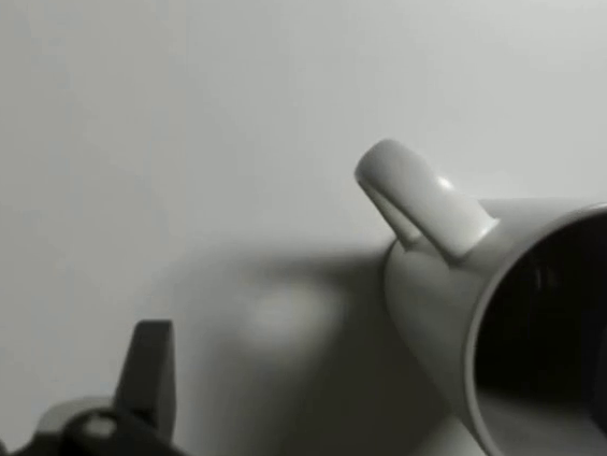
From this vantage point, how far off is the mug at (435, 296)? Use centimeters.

23.3 cm

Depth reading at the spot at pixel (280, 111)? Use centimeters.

30.9 cm

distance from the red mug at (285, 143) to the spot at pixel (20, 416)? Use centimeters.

no red mug visible

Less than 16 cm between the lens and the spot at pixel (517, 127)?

nope

